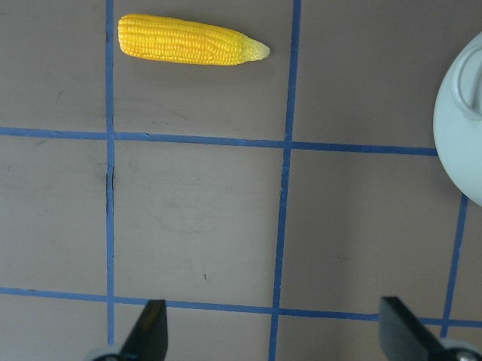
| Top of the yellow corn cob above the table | 1.7 in |
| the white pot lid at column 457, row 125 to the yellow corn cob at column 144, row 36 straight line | 14.6 in |
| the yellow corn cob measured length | 7.1 in |
